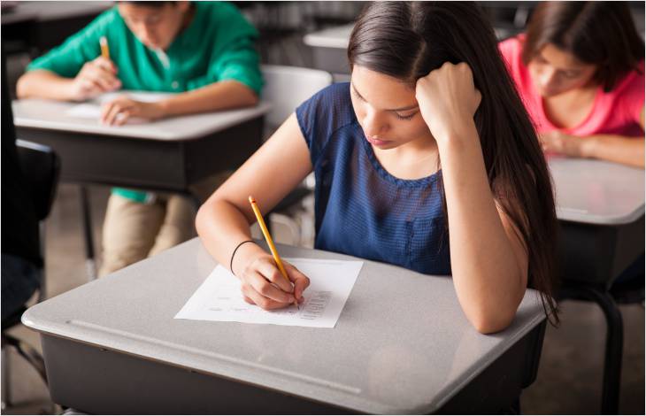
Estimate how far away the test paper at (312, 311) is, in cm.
124.0
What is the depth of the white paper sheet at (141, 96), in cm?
251.0
